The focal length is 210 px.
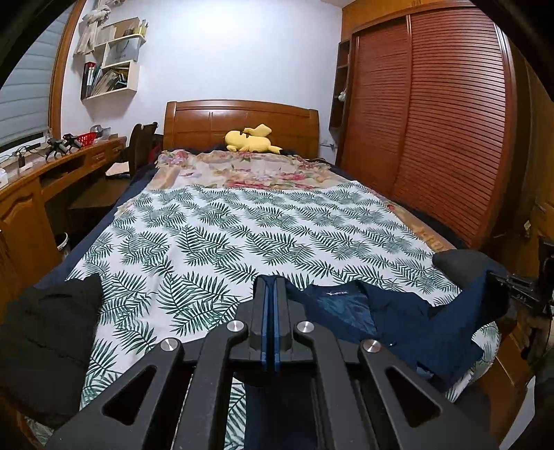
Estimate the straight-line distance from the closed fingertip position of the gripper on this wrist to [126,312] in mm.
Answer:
357

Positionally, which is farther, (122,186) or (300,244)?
(122,186)

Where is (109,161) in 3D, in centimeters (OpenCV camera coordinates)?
(-130.6, -59.3, 128.9)

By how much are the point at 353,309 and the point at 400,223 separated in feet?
1.904

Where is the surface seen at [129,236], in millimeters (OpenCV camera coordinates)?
(-434, 7, 549)

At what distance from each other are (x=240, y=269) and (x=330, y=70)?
2.177m

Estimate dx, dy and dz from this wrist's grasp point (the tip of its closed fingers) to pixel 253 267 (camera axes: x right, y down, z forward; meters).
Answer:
(-0.044, 0.044, 0.376)

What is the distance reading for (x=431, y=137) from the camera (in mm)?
807

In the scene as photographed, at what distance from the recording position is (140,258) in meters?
0.471

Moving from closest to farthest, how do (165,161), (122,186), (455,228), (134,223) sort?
1. (134,223)
2. (455,228)
3. (122,186)
4. (165,161)

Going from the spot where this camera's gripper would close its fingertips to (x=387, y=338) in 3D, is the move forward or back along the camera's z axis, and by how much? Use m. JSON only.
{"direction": "forward", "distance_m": 0.193}

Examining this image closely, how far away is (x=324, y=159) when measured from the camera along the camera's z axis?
6.813ft

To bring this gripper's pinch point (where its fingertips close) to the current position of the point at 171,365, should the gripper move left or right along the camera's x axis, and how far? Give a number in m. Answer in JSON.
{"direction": "left", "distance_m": 0.035}

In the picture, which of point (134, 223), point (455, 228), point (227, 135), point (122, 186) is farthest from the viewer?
point (227, 135)

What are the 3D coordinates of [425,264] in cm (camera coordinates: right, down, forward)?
(50.0, 9.6, 56.5)

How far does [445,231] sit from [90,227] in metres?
1.827

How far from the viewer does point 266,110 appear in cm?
173.1

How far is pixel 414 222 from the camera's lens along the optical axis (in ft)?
2.577

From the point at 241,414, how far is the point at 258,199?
0.794 meters

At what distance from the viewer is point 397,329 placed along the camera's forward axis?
0.339m

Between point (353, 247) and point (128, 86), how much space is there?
198.8 cm

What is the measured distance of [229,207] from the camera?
79.3 cm

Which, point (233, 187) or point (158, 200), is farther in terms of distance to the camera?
point (233, 187)

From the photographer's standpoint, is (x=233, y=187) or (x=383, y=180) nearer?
(x=233, y=187)

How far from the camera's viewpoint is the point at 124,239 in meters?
0.531

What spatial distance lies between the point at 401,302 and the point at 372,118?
138.2 centimetres

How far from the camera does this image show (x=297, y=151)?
76.76 inches
